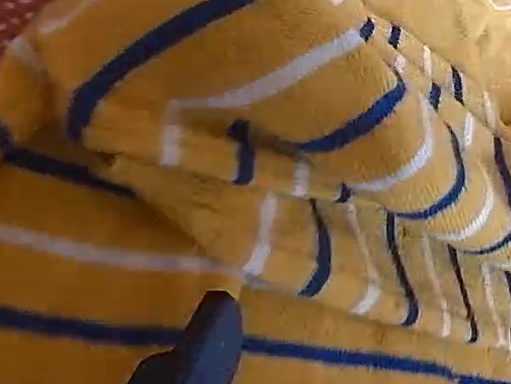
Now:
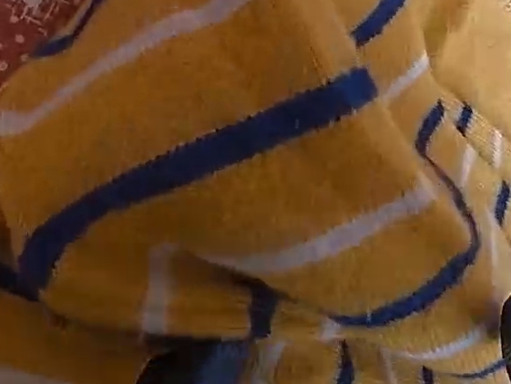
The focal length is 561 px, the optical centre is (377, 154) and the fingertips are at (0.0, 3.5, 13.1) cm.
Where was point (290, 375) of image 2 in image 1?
[282, 233]
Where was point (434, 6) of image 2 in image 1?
out of view
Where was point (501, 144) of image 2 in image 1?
[431, 58]
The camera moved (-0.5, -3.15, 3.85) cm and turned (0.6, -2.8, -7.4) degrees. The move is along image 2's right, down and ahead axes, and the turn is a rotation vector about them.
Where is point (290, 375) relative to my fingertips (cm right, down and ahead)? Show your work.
In image 1: (282, 233)
Lens distortion: too large to triangulate
Estimated depth ~ 12.8 cm
Right of the camera ~ -2.1 cm
Down from the camera ~ 5.4 cm
From the fingertips = (right, down, depth) - fingertips = (-2.1, 5.4, 12.8) - (0.0, 3.5, 13.1) = (-2.1, 1.9, -0.3) cm
Between the fingers? maybe
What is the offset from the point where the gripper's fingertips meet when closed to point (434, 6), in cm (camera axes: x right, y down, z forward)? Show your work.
In image 1: out of view, so can't triangulate
Estimated depth ~ 19.5 cm
Right of the camera ~ 2.0 cm
Down from the camera ~ -5.3 cm
From the fingertips = (right, down, depth) - fingertips = (2.0, -5.3, 19.5) - (0.0, 3.5, 13.1) = (2.0, -8.8, 6.4) cm
Between the fingers? no
